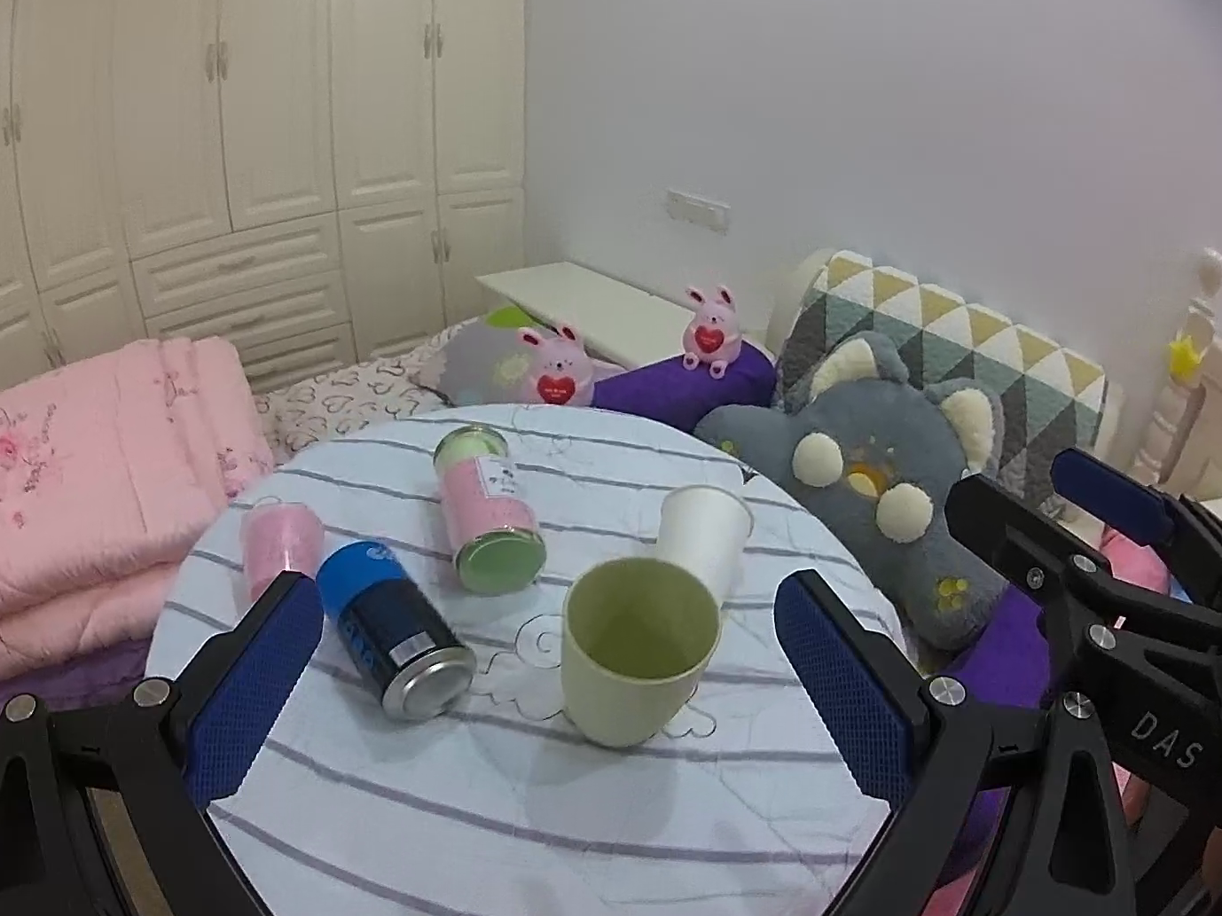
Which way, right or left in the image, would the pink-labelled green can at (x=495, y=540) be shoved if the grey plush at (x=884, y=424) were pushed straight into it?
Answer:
Left.
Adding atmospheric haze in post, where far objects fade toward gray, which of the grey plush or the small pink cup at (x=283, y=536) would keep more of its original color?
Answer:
The small pink cup.
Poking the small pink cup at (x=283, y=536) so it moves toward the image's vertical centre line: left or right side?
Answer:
Left.
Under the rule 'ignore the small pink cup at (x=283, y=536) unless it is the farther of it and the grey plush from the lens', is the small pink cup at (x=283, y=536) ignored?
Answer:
Yes.
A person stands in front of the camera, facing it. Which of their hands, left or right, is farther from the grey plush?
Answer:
Right.
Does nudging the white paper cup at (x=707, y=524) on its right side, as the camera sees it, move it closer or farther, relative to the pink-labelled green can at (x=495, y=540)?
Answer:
Closer.
